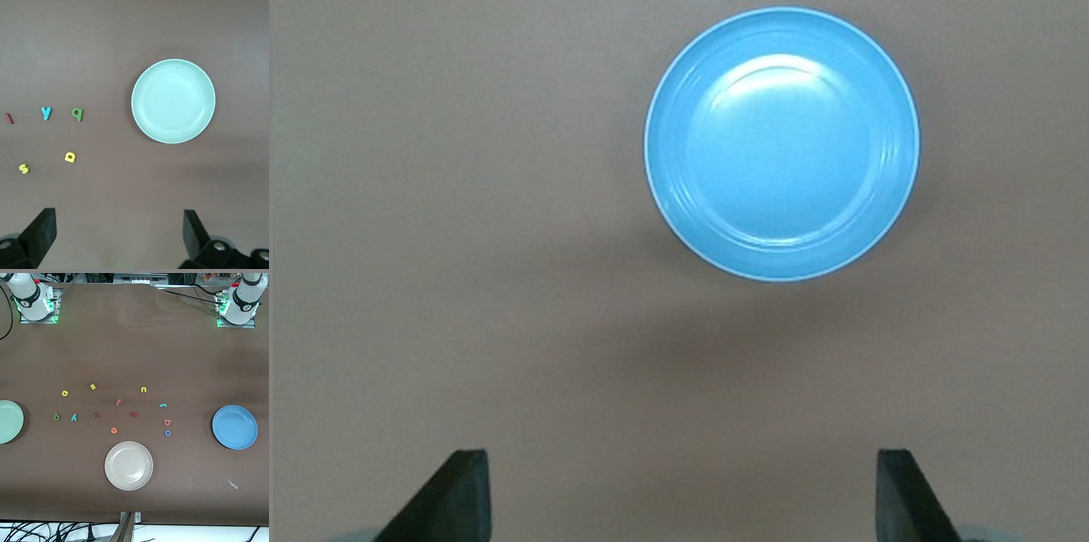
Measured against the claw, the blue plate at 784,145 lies right.
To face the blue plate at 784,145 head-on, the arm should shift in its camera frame up.
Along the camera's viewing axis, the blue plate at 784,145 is 489 mm out.
